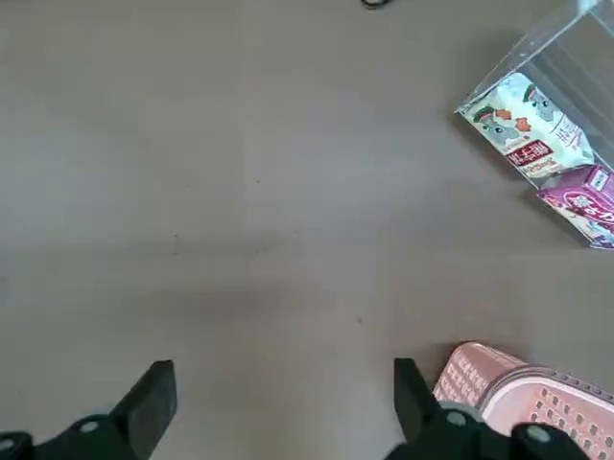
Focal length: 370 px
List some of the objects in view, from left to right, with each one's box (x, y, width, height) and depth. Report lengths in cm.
pink plastic basket: [434, 342, 180, 118]; 44.9 cm
clear plastic box: [457, 0, 157, 172]; 45.1 cm
white snack packet: [463, 73, 131, 105]; 48.1 cm
purple snack box: [538, 165, 76, 83]; 49.0 cm

